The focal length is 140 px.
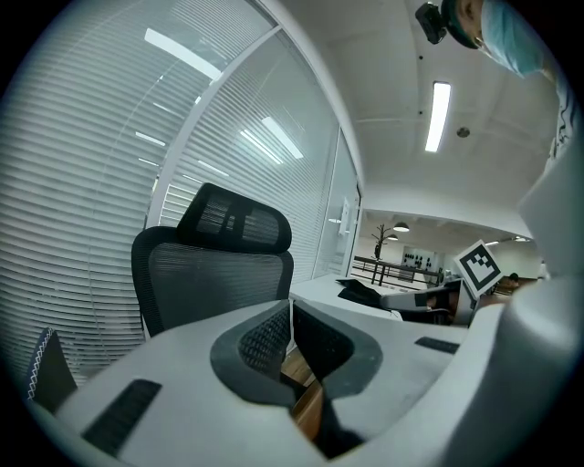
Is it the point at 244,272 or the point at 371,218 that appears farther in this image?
the point at 371,218

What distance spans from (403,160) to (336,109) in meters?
2.48

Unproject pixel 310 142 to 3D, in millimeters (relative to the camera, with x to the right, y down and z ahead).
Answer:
(138, -635, 861)

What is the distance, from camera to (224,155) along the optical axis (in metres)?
0.42

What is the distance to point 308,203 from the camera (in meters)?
0.95

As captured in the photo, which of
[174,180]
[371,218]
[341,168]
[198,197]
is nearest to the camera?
[198,197]

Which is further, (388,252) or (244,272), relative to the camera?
(388,252)

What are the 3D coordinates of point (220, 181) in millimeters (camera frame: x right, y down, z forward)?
(-243, -181, 430)

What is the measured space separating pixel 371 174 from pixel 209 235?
12.209 ft

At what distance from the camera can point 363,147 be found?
8.132ft

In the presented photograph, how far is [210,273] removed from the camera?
1.089ft

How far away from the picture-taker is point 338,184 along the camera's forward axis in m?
1.43

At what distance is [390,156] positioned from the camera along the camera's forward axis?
8.122 ft

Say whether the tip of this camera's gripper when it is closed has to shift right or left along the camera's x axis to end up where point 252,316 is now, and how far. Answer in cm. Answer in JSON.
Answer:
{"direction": "left", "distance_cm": 3.2}

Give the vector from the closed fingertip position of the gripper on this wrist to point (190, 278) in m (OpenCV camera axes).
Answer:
(-0.257, 0.059, 0.179)

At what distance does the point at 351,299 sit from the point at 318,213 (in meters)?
0.68

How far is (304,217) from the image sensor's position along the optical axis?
3.029 feet

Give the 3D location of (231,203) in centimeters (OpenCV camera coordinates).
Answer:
(-17.3, -8.6, 37.8)

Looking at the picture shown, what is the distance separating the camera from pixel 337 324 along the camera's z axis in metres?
0.07

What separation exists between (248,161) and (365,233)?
3.87m

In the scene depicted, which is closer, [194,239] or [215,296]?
[194,239]

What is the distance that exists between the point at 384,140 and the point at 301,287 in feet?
10.14

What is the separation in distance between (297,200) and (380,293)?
105.3 centimetres

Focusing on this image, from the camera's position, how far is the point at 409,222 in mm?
3600

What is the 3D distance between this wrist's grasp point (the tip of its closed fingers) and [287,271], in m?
0.46

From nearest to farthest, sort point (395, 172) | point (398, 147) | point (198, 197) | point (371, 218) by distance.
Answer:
1. point (198, 197)
2. point (398, 147)
3. point (395, 172)
4. point (371, 218)

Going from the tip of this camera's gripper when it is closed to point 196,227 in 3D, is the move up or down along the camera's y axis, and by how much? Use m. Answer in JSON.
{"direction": "up", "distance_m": 0.067}
